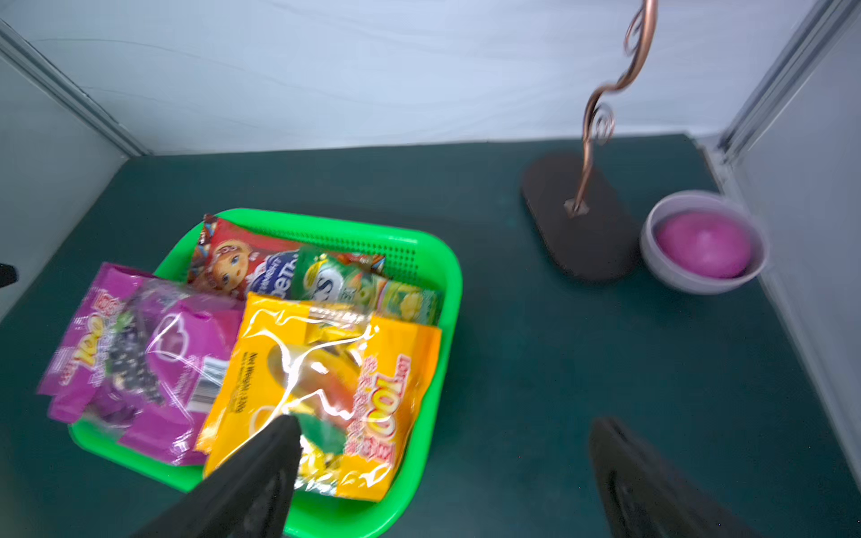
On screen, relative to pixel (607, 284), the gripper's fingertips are lower.
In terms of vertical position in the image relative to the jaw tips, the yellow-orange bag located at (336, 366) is further up.
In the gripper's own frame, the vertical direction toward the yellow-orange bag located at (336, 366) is down.
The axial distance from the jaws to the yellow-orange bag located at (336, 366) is 12.8 centimeters.
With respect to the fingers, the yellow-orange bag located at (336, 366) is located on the left.
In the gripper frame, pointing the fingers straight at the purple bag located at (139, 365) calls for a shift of 28.0 centimeters to the left and 11.6 centimeters down.
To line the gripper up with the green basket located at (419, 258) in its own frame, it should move 2.1 centimeters to the left and 6.6 centimeters down.
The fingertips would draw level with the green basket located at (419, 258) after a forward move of 26.3 centimeters.
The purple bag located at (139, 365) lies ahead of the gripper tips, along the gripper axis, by 14.9 centimeters.
